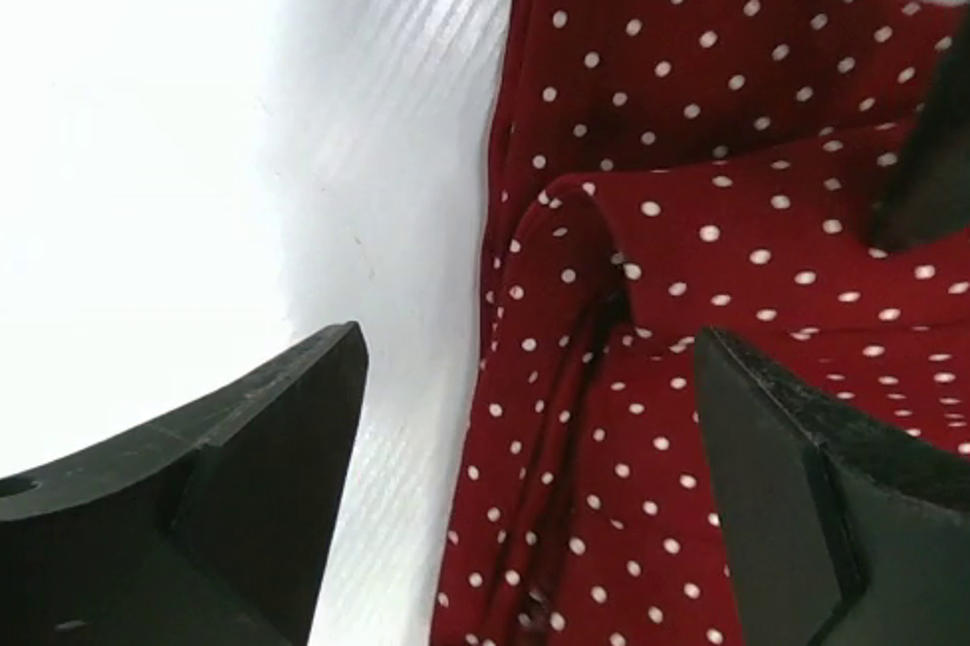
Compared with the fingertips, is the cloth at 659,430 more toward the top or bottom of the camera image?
The cloth at 659,430 is nearer the bottom of the camera image than the fingertips.
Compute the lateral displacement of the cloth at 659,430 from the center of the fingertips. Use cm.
I'd say 3.3 centimetres to the right.
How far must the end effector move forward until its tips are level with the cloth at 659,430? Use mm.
Close to 11 millimetres.
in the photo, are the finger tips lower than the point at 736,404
No.
